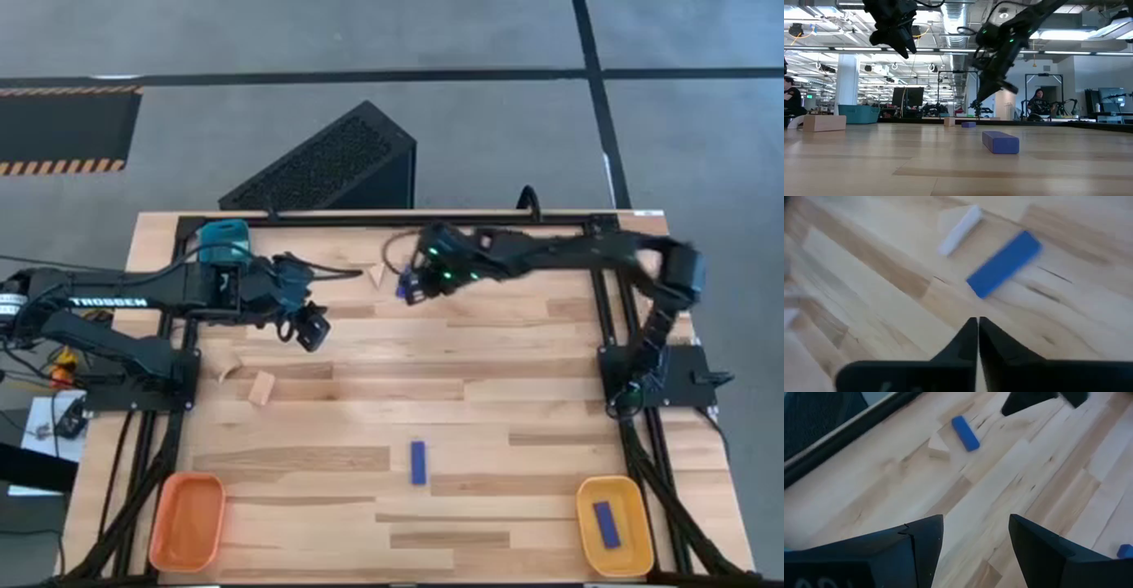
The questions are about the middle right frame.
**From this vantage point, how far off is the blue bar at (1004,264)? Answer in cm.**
17.0 centimetres

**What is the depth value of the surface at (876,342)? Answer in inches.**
9.3 inches

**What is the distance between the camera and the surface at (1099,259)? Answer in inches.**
6.0 inches

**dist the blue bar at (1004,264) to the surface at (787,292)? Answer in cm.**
39.9 centimetres

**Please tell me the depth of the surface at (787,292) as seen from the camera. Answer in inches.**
12.8 inches

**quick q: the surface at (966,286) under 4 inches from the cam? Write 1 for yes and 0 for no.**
0

